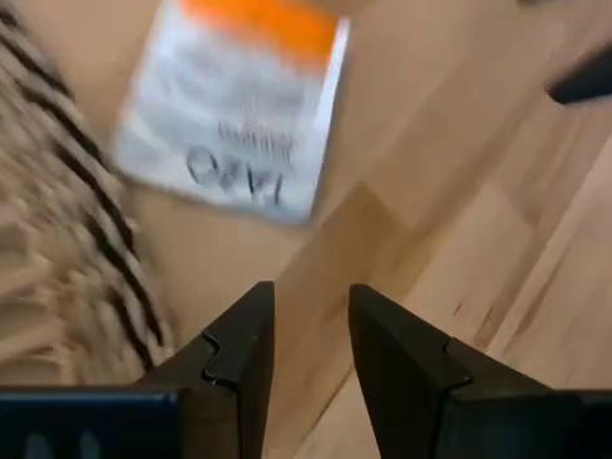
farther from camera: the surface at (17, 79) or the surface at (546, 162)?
The surface at (546, 162)

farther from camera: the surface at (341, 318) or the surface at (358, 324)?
The surface at (341, 318)

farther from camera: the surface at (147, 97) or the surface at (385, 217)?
The surface at (385, 217)

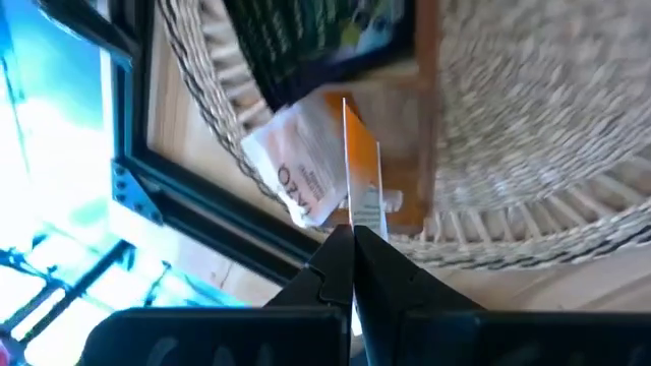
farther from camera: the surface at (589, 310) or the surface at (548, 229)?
The surface at (589, 310)

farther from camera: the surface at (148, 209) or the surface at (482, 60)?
The surface at (148, 209)

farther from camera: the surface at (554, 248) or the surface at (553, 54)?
The surface at (554, 248)

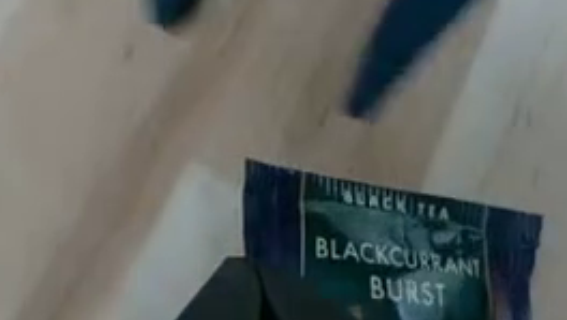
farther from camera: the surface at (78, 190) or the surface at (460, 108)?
The surface at (460, 108)

